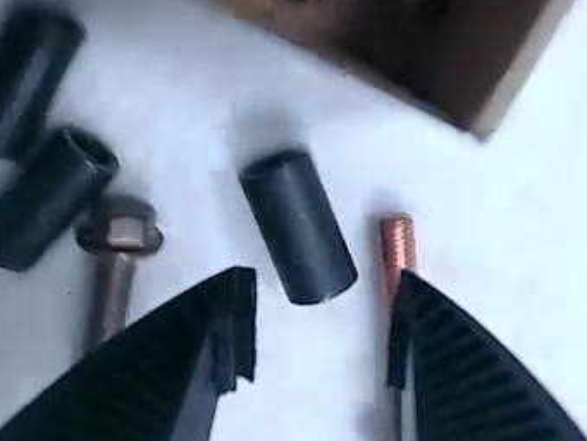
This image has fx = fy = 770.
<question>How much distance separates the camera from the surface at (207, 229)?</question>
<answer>190 millimetres</answer>
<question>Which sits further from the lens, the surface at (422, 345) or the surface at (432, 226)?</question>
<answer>The surface at (432, 226)</answer>
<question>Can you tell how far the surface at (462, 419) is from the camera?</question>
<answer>99 millimetres</answer>
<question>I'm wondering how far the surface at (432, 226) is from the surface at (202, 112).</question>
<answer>62 millimetres</answer>
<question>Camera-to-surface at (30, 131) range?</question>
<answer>173 millimetres</answer>
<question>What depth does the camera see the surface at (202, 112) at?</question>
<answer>182 millimetres</answer>
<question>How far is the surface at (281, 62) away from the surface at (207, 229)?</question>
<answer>44 millimetres</answer>
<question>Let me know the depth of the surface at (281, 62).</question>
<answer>178 millimetres</answer>
